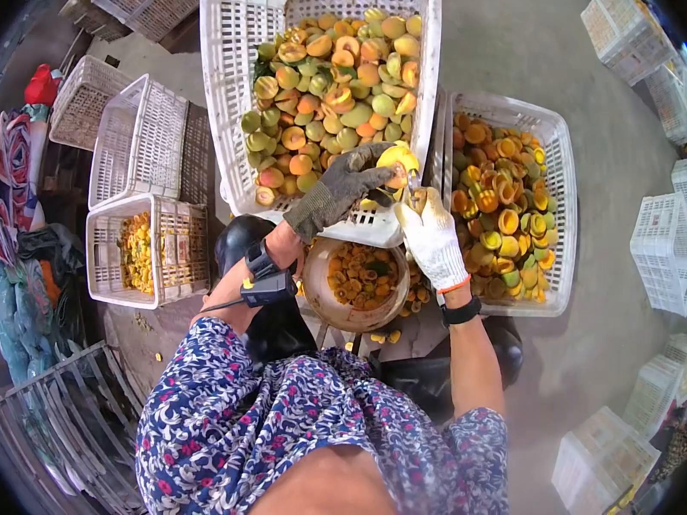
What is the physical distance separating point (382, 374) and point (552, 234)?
1.873 feet

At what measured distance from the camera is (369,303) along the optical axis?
84.0 cm

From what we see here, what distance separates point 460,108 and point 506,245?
399mm

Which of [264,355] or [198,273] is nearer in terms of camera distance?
[264,355]

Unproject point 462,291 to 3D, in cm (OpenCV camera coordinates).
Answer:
(15.6, 4.5, 31.9)

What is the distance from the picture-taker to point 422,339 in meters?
0.85

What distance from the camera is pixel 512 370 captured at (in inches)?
13.47

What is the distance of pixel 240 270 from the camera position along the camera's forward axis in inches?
13.47

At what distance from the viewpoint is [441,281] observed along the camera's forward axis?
32.4 cm

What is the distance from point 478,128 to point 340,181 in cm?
48.4

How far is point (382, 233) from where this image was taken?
20.30 inches

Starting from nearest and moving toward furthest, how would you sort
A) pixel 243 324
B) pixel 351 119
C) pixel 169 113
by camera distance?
pixel 243 324, pixel 351 119, pixel 169 113

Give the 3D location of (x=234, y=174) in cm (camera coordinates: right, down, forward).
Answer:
(-22.4, -17.1, 49.3)

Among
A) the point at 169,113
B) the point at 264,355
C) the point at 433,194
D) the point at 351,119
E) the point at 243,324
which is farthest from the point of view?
the point at 169,113

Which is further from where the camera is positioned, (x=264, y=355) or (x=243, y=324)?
(x=264, y=355)

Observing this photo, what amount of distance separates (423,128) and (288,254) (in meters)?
0.26

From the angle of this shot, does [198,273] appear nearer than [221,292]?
No

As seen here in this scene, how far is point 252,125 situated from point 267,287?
36.3 cm

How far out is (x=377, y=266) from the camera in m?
0.81

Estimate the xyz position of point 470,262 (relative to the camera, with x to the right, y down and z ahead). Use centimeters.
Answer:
(31.4, 1.2, 59.8)

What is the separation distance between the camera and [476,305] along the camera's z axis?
32.2 cm

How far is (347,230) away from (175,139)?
1.00 meters

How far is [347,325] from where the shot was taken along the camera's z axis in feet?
2.12
